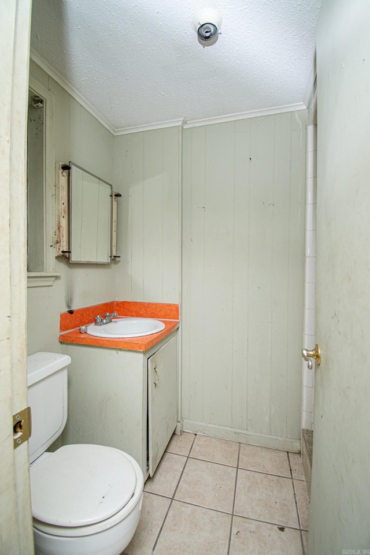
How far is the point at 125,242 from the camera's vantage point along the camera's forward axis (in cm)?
198

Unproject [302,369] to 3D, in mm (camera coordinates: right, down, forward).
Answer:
(797, 630, 1628)

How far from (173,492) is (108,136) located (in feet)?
8.14

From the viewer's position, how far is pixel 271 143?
1.68 metres

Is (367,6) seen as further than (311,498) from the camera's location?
No

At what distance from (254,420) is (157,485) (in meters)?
0.77

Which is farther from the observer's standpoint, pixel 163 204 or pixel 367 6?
pixel 163 204

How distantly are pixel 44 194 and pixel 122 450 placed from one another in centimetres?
152

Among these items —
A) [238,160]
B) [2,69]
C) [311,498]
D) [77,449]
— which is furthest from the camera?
[238,160]

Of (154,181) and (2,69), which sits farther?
(154,181)

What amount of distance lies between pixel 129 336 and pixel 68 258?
24.3 inches

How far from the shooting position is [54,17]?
1.08 metres

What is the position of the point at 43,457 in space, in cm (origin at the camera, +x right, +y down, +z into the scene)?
(-63, 79, 105)

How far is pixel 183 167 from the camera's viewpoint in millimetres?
1869

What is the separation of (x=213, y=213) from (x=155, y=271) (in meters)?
0.64

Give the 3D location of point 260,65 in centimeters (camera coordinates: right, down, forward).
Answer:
(42, -117, 132)

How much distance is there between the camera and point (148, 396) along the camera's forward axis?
1388mm

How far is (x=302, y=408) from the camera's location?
1.62 metres

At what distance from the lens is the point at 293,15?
1.06m

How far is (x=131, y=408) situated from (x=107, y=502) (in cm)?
51

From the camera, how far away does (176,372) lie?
1826 mm

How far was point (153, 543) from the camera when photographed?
1102mm

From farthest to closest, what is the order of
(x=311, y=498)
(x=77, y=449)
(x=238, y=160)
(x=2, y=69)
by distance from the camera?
(x=238, y=160), (x=77, y=449), (x=311, y=498), (x=2, y=69)
